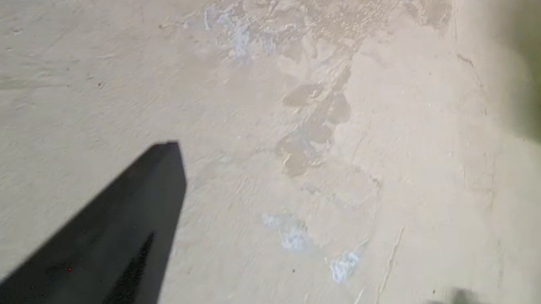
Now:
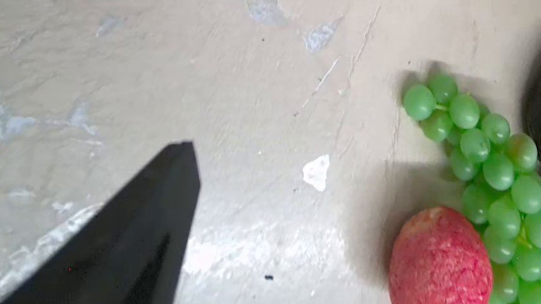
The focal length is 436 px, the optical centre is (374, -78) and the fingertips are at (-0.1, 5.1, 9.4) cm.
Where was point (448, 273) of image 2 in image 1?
out of view
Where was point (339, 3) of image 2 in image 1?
[364, 227]
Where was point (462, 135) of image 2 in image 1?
out of view
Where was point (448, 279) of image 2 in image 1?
out of view
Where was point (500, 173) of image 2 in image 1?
out of view
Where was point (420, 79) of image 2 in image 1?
out of view
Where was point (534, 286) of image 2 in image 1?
out of view
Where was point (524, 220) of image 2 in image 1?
out of view
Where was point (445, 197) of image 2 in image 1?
out of view
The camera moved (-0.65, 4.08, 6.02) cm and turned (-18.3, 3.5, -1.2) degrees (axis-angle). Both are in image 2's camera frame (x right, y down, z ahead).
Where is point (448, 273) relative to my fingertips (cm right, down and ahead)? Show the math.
Same point in image 1: out of view, so can't triangulate
Depth by eye ≈ 22.6 cm
Right of the camera ≈ 3.9 cm
Down from the camera ≈ 17.1 cm
Offset = (right, down, depth) − fingertips = (3.9, 17.1, 22.6) − (-0.1, 5.1, 9.4) = (4.0, 12.0, 13.2) cm
Between the fingers? no
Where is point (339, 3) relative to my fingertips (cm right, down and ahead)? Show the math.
Same point in image 1: (364, 227)
Lens distortion: small, but non-square pixels can throw off triangulation
Depth by eye ≈ 26.6 cm
Right of the camera ≈ -2.1 cm
Down from the camera ≈ 4.6 cm
Offset = (right, down, depth) − fingertips = (-2.1, 4.6, 26.6) − (-0.1, 5.1, 9.4) = (-2.0, -0.5, 17.2) cm
Between the fingers? no
